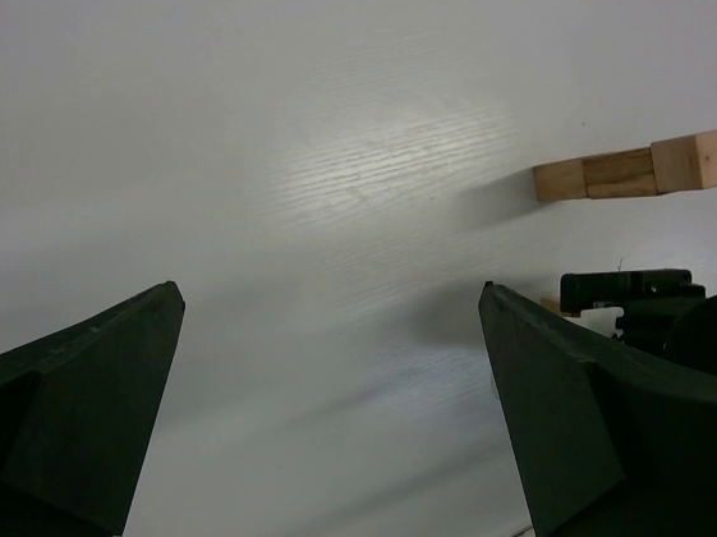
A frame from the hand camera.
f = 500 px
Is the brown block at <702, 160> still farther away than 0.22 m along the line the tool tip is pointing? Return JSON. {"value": false}
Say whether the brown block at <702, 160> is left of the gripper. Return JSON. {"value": false}
